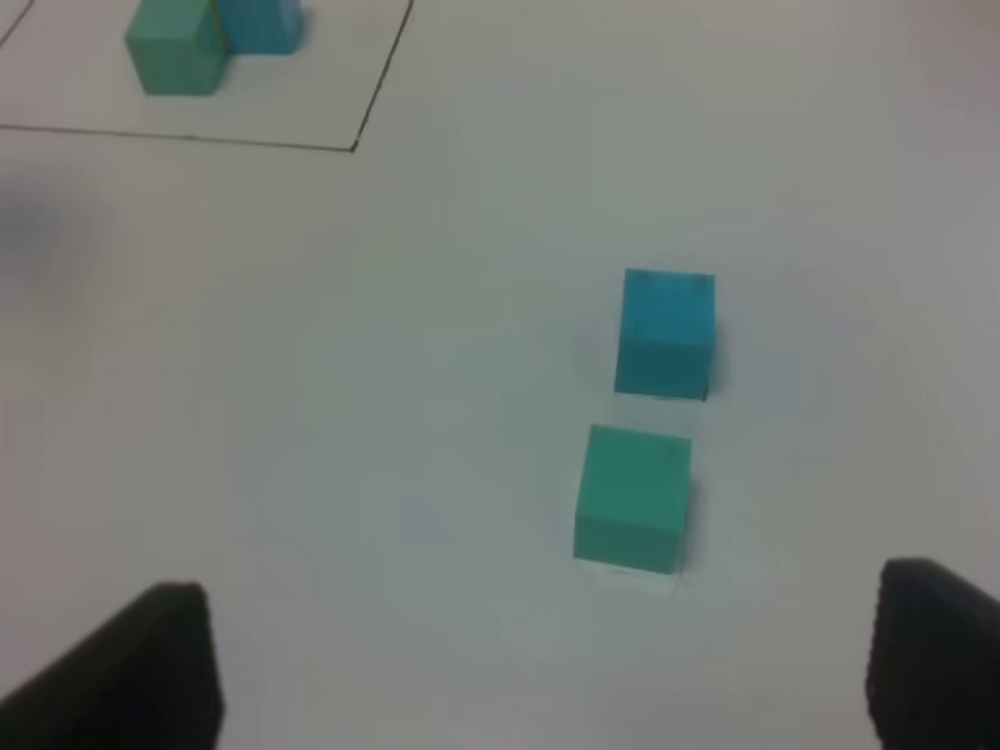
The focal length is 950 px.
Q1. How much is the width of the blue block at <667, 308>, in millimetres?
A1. 40 millimetres.

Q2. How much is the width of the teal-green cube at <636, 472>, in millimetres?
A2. 40 millimetres.

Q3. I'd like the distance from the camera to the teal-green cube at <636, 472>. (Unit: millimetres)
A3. 365 millimetres.

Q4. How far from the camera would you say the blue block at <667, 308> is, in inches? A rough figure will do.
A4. 16 inches.

